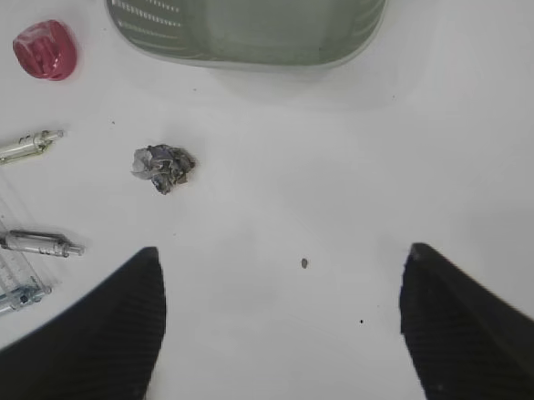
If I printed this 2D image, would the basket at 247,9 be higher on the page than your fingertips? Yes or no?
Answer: Yes
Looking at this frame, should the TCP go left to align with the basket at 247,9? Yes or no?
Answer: Yes
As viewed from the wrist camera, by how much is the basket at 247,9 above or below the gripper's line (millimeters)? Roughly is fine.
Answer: Up 41 mm
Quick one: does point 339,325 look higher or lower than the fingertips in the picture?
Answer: Lower
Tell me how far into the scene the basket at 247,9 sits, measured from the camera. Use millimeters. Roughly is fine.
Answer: Approximately 318 mm
